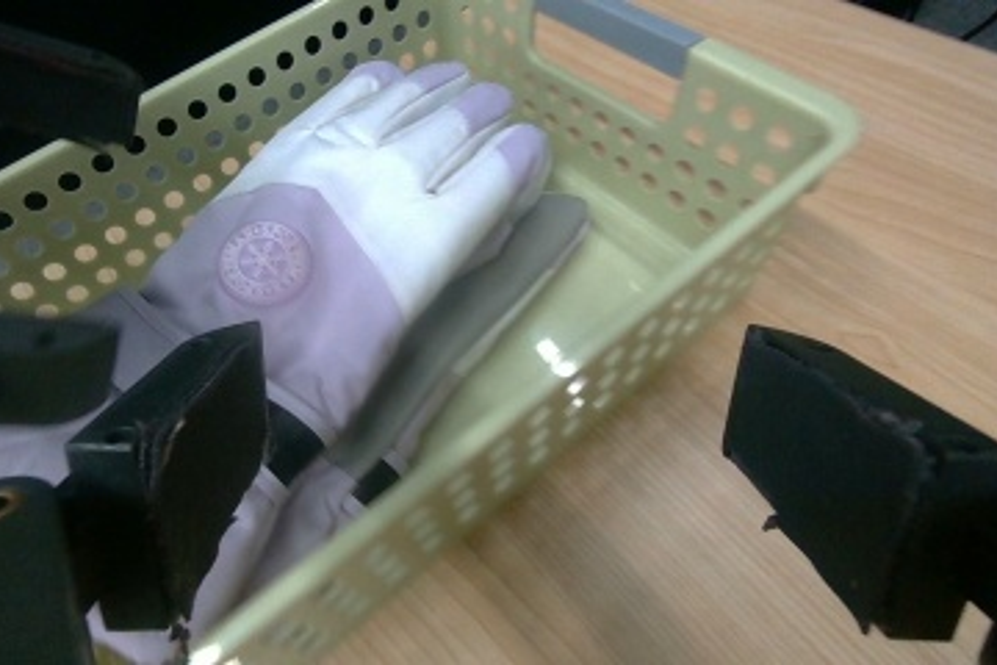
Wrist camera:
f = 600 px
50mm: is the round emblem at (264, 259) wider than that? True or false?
false
